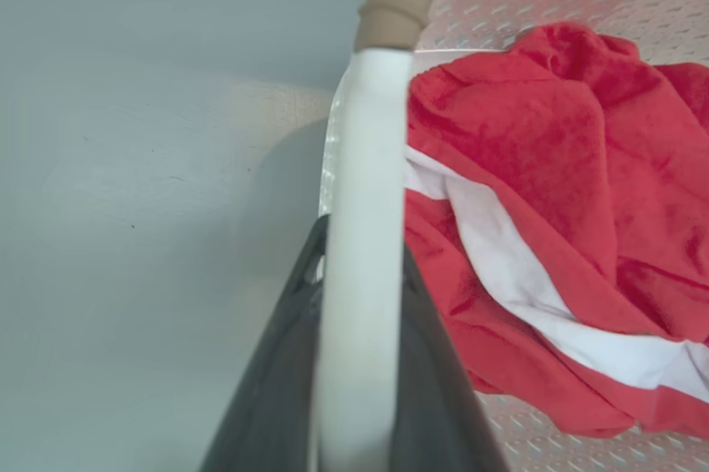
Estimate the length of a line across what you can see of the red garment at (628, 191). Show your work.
True size ≈ 15.0 cm
Edge pixels: (610, 435), (638, 56)
Size in pixels = sqrt((638 - 610)^2 + (435 - 56)^2) = 380 px
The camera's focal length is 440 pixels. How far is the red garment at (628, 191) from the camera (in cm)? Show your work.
Distance = focal length * true size / size in pixels = 440 * 15.0 / 380 = 17.4 cm
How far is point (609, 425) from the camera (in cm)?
16.7
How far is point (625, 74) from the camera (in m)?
0.175
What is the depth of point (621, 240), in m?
0.161
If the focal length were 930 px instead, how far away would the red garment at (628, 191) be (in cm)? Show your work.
Distance = focal length * true size / size in pixels = 930 * 15.0 / 380 = 36.7 cm
